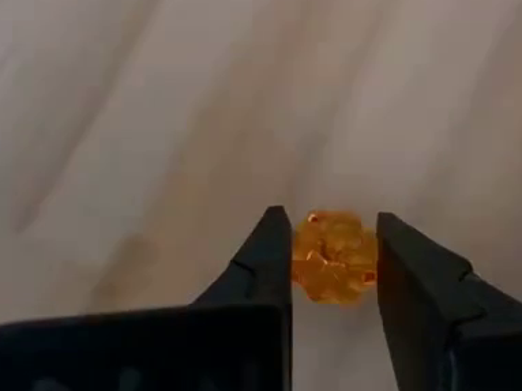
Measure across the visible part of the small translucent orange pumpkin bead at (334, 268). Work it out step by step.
True span ≈ 2.2 cm
Edge pixels: (334, 211), (334, 303)
Span in the image = 303 − 211 = 92 px
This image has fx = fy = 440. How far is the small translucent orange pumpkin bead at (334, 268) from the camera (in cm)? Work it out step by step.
Depth = focal length × true span ÷ span in the image = 440 × 2.2 ÷ 92 = 10.5 cm
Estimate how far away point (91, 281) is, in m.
0.111
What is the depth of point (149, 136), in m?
0.114
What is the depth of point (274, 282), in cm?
6.9
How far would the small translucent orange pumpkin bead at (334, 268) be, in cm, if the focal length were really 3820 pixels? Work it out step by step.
Depth = focal length × true span ÷ span in the image = 3820 × 2.2 ÷ 92 = 91.3 cm
